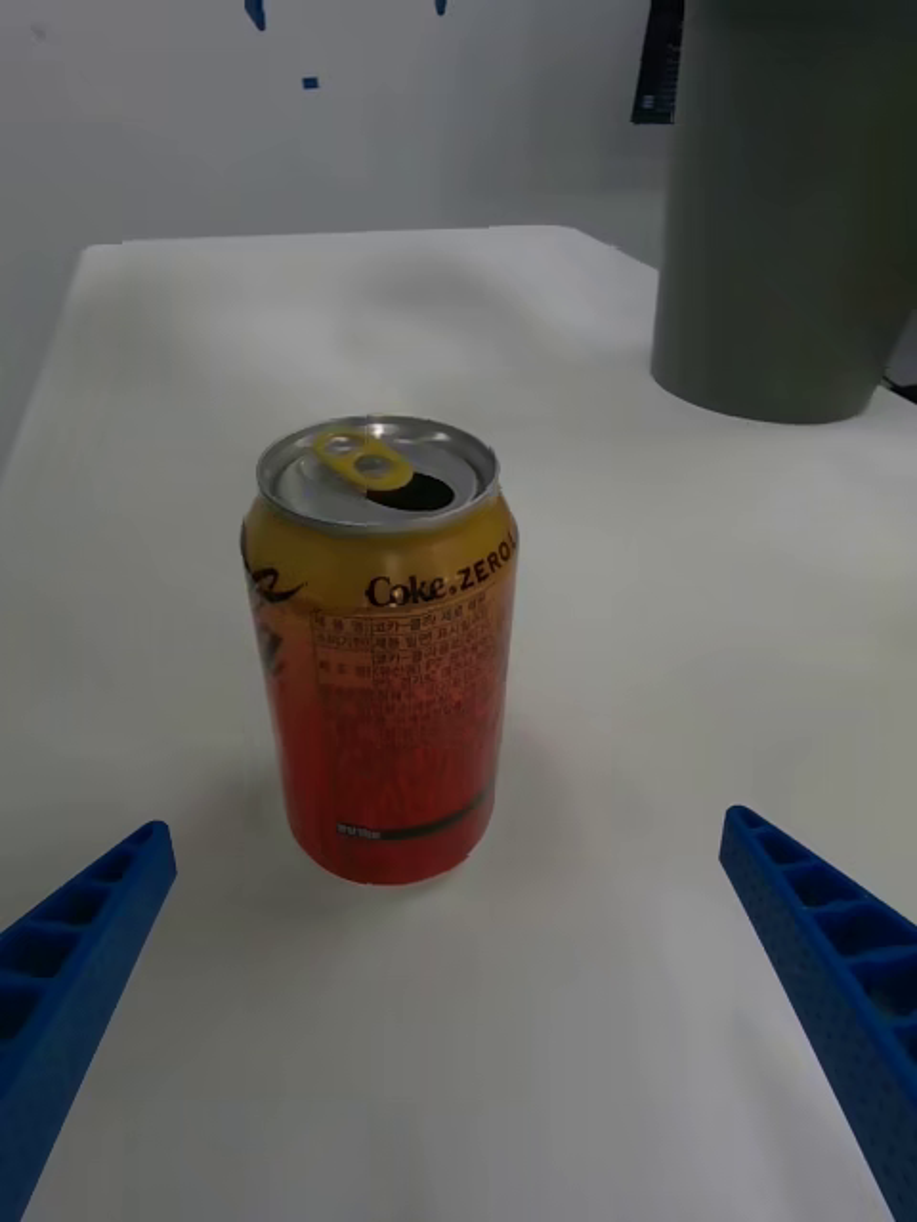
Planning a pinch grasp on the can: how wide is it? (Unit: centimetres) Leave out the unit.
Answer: 6.2
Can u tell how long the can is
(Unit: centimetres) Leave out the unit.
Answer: 13.1
